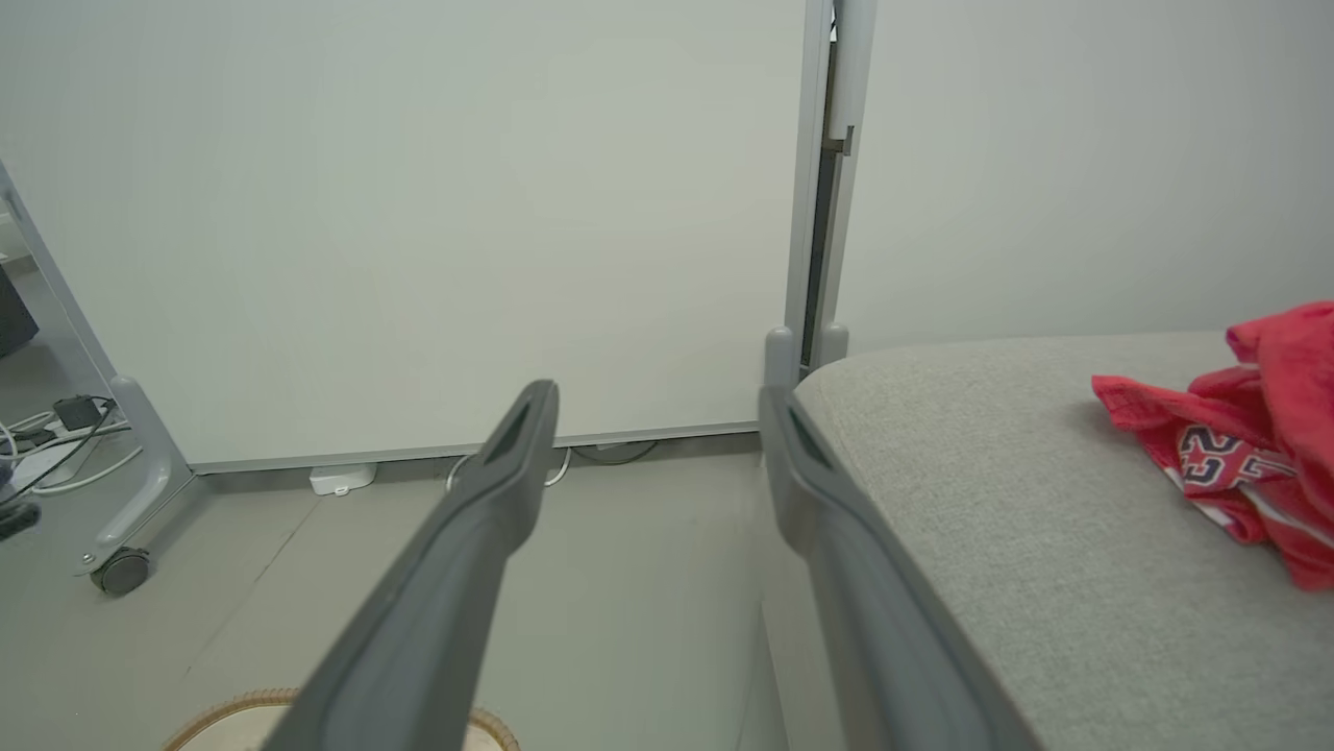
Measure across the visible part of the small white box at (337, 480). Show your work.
Real size ~ 9.7 cm
Endpoints: (312, 483), (374, 477)
Size in the image = sqrt((374 - 312)**2 + (483 - 477)**2) = 62 px
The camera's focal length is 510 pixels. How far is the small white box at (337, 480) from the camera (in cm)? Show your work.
Depth = focal length * real size / size in the image = 510 * 9.7 / 62 = 79.8 cm
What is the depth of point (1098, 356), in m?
0.385
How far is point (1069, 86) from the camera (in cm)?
58.3
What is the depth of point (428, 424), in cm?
77.9
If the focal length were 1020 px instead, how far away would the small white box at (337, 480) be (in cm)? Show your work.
Depth = focal length * real size / size in the image = 1020 * 9.7 / 62 = 159.6 cm
